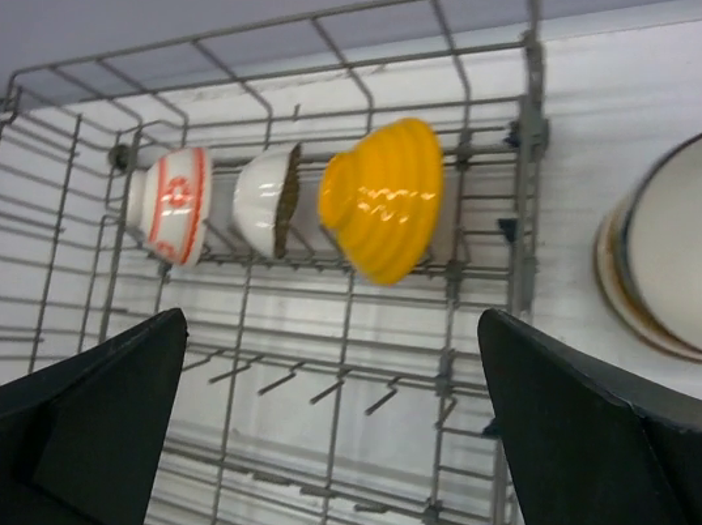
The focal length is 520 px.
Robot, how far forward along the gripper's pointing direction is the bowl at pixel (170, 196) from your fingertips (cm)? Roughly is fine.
Around 24 cm
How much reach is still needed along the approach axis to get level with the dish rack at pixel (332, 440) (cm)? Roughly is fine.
Around 9 cm
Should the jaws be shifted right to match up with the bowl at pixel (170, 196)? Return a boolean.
False
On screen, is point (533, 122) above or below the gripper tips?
Above
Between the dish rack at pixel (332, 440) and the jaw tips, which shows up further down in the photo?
The dish rack at pixel (332, 440)
